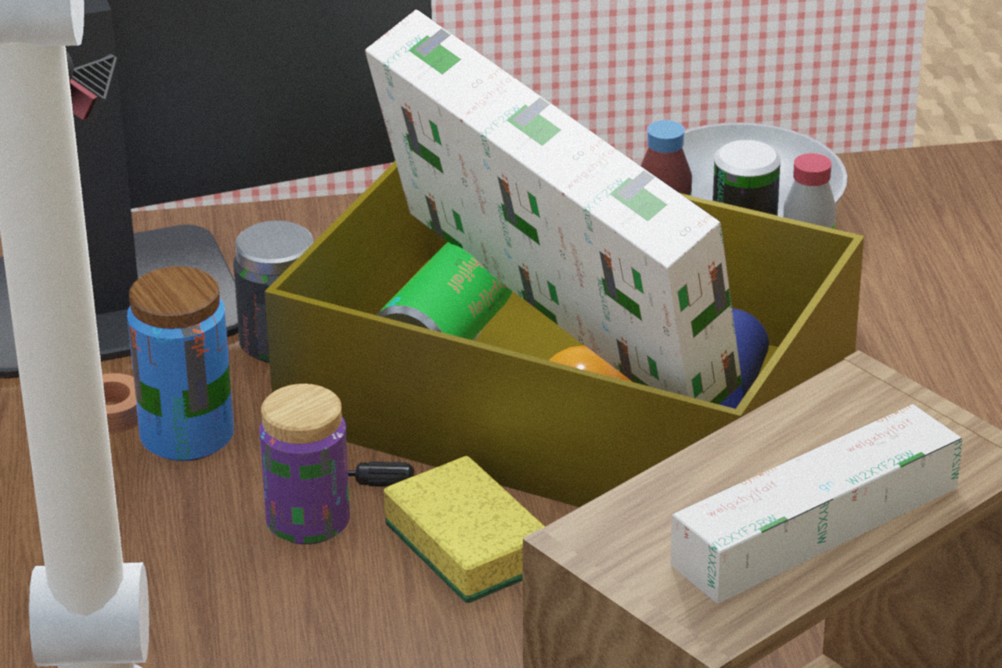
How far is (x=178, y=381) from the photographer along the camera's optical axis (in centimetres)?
202.1

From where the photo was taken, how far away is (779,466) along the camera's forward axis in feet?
5.142

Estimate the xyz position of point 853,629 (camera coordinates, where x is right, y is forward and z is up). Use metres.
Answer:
(0.235, 1.822, -0.197)

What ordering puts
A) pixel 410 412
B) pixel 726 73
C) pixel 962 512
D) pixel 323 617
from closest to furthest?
pixel 962 512 → pixel 323 617 → pixel 410 412 → pixel 726 73

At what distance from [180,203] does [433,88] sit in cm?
80.4

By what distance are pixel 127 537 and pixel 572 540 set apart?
1.722 feet

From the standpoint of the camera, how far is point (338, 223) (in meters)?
2.123

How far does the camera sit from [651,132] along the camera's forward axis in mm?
2194

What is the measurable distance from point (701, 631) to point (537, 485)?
1.734 ft

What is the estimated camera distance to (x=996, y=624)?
170.9cm

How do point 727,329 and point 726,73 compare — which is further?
point 726,73

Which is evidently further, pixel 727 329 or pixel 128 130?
pixel 128 130

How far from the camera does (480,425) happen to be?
2.019 meters

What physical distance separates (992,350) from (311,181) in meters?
0.813

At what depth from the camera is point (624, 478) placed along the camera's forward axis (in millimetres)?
1984

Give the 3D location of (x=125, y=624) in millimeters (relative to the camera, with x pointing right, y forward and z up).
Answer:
(-237, 1726, -183)

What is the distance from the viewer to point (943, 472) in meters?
1.594
